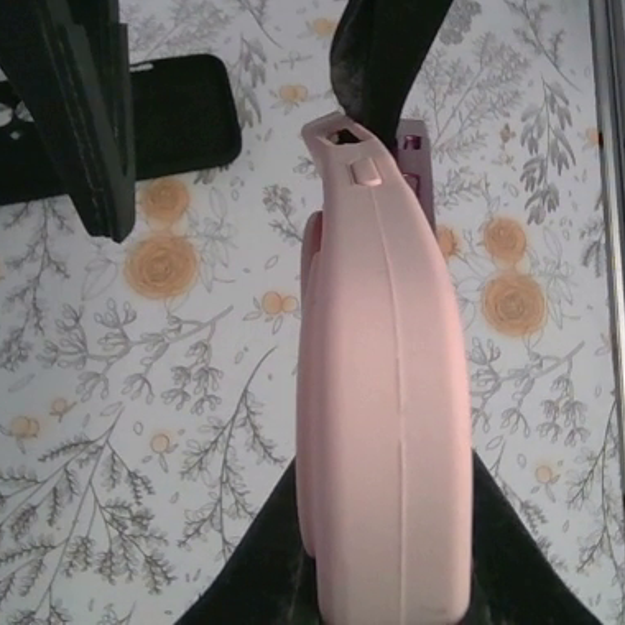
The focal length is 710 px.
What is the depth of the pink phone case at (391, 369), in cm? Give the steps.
Real span ≈ 1.5 cm
Endpoints: (300, 369), (466, 369)
Span in the image = 466 − 300 = 166 px
Depth = focal length × real span / span in the image = 710 × 1.5 / 166 = 6.4 cm
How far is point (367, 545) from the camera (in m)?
0.058
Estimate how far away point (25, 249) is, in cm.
39.0
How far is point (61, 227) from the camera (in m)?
0.398
